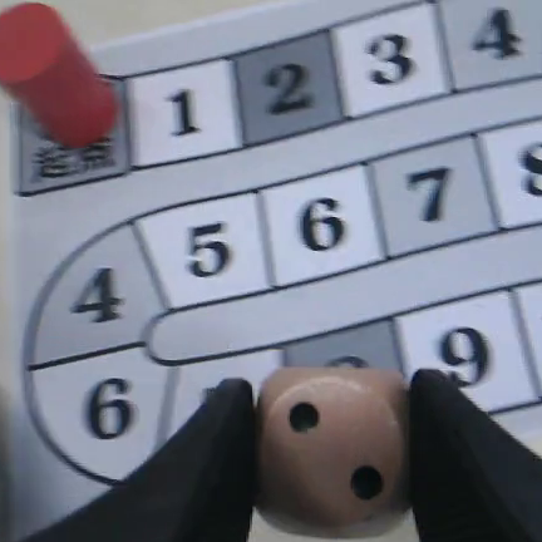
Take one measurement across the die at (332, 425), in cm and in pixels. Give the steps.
Actual span ≈ 2.9 cm
Edges: (332, 366), (332, 537)
Span in pixels = 537 − 366 = 171 px
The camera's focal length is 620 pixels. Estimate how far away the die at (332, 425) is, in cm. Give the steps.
Depth = focal length × actual span / span in pixels = 620 × 2.9 / 171 = 10.5 cm
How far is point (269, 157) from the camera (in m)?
0.267
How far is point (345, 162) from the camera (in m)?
0.263
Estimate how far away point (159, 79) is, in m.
0.282
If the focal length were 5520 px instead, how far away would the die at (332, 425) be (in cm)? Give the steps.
Depth = focal length × actual span / span in pixels = 5520 × 2.9 / 171 = 93.6 cm
